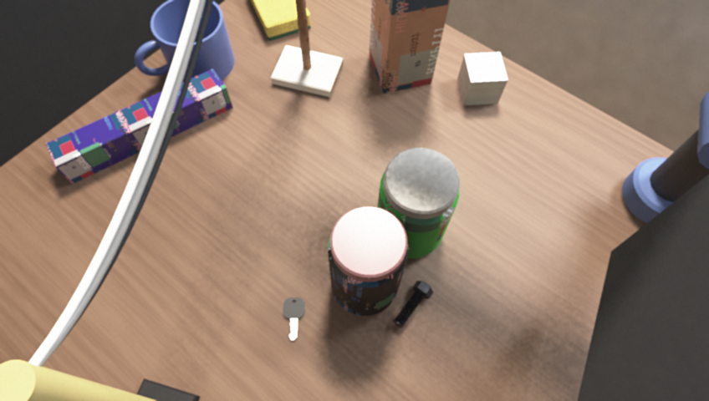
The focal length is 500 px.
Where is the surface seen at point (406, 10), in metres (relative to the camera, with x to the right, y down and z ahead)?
(0.058, -0.210, 0.547)

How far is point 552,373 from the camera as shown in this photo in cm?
50.3

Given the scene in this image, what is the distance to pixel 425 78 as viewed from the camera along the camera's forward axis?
66.0 cm

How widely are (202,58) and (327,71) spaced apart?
0.160m

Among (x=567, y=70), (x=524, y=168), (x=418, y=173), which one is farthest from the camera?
(x=567, y=70)

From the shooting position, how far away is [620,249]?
44.0 centimetres

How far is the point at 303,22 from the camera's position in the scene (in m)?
0.591

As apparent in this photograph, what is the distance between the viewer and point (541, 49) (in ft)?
3.348

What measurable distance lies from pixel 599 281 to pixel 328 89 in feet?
1.304

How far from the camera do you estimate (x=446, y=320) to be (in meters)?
0.527

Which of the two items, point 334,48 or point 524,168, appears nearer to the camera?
point 524,168

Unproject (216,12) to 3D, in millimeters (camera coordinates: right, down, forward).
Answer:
(-180, -245, 646)

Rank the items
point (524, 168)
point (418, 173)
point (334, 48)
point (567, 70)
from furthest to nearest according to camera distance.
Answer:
point (567, 70) → point (334, 48) → point (524, 168) → point (418, 173)

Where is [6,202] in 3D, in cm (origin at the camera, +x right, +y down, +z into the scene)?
(-41.0, 0.2, 58.5)

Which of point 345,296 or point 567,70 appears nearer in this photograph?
point 345,296

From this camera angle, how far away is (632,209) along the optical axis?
0.581 metres

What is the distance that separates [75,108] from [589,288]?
2.811ft

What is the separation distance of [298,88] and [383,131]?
0.425 feet

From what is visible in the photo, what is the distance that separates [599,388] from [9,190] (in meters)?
0.653

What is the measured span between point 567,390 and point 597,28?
69.2cm

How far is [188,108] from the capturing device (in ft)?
1.990

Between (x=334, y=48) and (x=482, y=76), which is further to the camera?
(x=334, y=48)

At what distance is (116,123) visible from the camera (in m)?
0.588
